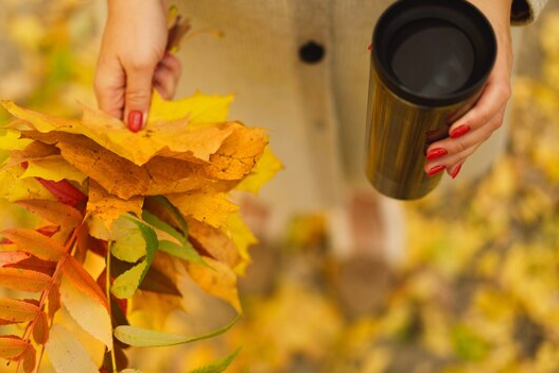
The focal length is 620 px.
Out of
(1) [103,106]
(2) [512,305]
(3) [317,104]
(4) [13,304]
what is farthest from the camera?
(2) [512,305]

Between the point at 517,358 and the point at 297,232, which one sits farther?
the point at 297,232

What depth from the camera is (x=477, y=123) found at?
65 centimetres

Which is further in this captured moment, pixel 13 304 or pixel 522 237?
pixel 522 237

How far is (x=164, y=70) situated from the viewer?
2.66 feet

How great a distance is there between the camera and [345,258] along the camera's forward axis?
1641mm

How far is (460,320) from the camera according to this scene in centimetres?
155

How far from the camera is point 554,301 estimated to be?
1.49 m

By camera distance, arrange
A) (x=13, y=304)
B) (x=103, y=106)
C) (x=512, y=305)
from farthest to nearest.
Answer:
(x=512, y=305) → (x=103, y=106) → (x=13, y=304)

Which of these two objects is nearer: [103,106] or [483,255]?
[103,106]

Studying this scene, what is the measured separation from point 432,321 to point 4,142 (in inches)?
47.4

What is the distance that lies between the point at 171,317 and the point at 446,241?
735 mm

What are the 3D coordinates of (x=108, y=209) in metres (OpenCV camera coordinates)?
(-0.18, 0.02, 0.63)

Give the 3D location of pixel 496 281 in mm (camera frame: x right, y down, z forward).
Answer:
(541, 235, 1564)

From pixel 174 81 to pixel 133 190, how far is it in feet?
0.77

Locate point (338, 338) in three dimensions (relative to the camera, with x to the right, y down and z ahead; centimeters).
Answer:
(15, 39, 161)

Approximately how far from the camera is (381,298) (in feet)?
5.28

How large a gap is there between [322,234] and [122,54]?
1.10m

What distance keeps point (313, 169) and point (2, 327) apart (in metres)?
0.75

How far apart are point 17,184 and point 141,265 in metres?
0.16

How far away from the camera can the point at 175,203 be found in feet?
2.19

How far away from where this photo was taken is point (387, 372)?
1.55 metres

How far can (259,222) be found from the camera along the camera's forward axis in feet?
5.48
